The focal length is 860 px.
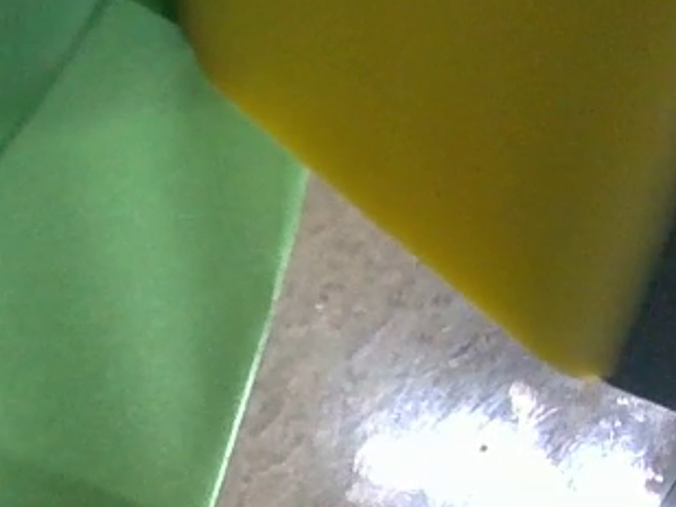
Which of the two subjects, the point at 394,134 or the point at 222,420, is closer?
the point at 394,134

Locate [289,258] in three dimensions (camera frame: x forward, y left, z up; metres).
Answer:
(0.087, 0.005, -0.001)

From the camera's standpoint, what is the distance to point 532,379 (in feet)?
0.503

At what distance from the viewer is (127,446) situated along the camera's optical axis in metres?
0.074

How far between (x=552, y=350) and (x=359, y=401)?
0.056m

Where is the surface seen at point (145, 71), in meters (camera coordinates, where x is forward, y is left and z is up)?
(0.066, 0.015, 0.014)

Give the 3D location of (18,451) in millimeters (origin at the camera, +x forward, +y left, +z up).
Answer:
(65, 25, -16)

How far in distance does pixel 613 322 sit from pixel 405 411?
6.9cm

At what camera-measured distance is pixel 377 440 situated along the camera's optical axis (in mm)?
113

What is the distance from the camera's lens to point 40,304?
0.207ft

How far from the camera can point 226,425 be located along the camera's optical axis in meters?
0.085

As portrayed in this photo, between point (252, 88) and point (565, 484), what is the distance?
0.148 meters

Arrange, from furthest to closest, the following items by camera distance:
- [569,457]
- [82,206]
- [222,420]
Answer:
[569,457], [222,420], [82,206]

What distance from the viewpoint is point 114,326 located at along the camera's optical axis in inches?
2.75

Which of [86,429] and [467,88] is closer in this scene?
[467,88]

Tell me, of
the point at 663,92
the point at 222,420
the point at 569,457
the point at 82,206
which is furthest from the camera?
the point at 569,457

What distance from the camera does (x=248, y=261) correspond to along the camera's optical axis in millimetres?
82

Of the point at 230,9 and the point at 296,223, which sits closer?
the point at 230,9

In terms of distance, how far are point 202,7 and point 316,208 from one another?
3.1 centimetres

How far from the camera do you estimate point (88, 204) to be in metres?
0.065

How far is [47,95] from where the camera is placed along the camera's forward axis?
59mm

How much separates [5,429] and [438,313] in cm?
6.7
